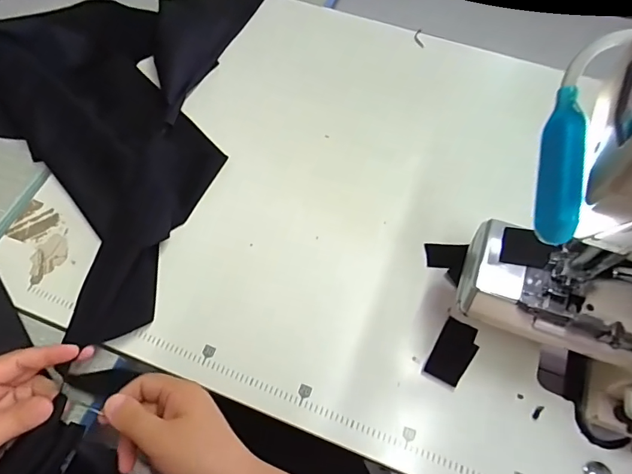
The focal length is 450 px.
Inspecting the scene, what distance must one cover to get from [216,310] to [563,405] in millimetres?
341

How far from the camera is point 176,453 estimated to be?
13.26 inches

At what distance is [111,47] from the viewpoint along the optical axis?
61.6cm

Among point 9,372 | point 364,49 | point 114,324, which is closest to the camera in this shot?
point 9,372

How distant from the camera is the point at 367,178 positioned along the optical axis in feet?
1.75

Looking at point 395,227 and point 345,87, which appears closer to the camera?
point 395,227

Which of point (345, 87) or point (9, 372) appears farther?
point (345, 87)

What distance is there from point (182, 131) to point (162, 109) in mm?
37

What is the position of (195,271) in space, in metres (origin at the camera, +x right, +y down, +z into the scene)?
(-0.130, 0.037, 0.483)

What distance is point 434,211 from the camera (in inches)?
19.91

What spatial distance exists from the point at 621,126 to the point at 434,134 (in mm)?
359

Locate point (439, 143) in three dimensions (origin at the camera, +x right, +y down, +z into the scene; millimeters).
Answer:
(153, -116, 562)

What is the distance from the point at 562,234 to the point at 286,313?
0.29 metres

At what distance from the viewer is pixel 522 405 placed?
41.8 cm

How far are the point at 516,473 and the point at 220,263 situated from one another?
1.123 feet

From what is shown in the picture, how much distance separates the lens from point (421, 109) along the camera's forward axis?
0.60 metres

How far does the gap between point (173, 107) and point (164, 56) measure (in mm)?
77

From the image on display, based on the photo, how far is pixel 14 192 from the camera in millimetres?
522

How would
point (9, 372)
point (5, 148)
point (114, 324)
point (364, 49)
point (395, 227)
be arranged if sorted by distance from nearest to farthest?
point (9, 372) → point (114, 324) → point (395, 227) → point (5, 148) → point (364, 49)

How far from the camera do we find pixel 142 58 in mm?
613

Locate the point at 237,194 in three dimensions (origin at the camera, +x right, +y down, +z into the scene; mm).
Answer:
(-90, -49, 515)

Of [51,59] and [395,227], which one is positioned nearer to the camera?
[395,227]

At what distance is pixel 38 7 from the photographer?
0.67 metres
